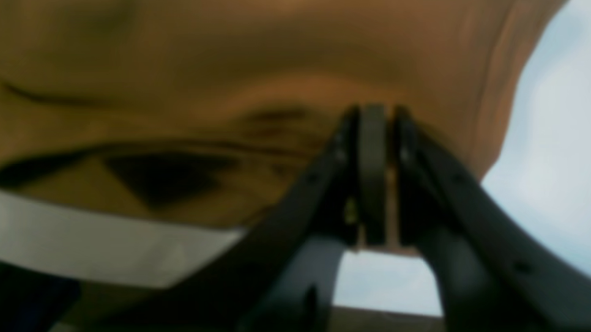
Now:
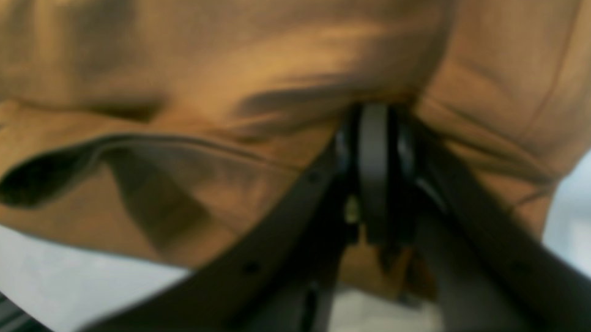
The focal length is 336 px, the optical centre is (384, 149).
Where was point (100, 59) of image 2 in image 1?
[79, 15]
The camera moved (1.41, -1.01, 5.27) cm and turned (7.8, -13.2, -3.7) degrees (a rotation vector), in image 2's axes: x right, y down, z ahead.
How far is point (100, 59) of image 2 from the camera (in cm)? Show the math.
Match in image 1: (79, 15)
Lens distortion: small
With the camera's turn undone = (79, 15) rotated by (-7.8, 13.2, 3.7) degrees = (212, 68)
Parallax in x = 212 − 100 = 112 px
Pixels from centre = 212 − 384 = -172 px
Depth = (focal length × move right − pixels from centre × move ahead) / parallax = (336 × 1.41 − (-172) × 5.27) / 112 = (473.76 − (-906.44)) / 112 = 1380.2 / 112 = 12.3 cm
